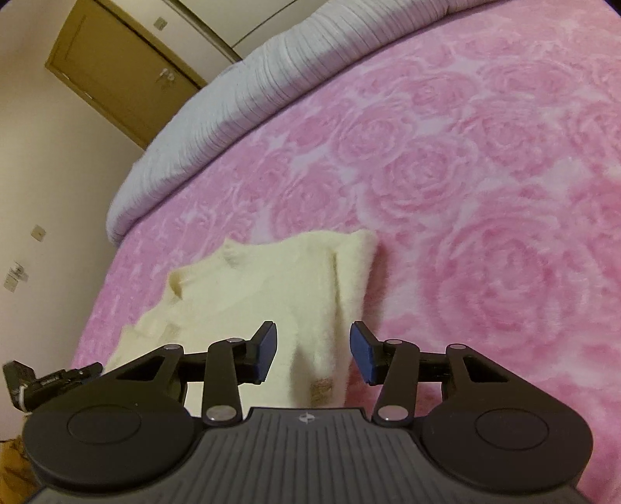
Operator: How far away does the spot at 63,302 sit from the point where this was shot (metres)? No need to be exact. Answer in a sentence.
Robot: The distance from the camera to the spot at 63,302 is 1.31 m.
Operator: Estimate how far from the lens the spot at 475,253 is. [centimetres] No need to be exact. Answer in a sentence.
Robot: The z-distance from the camera to the spot at 475,253 is 18 cm.
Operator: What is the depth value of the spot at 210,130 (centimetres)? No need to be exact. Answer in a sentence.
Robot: The camera is separated from the spot at 210,130 by 67 cm.
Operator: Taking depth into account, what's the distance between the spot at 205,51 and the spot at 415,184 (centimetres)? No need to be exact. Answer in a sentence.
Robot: The estimated distance from the spot at 415,184 to the spot at 205,51 is 193 cm.
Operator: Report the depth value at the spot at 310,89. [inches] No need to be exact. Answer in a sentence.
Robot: The spot at 310,89 is at a depth of 22 in.
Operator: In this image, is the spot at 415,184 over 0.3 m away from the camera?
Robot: no
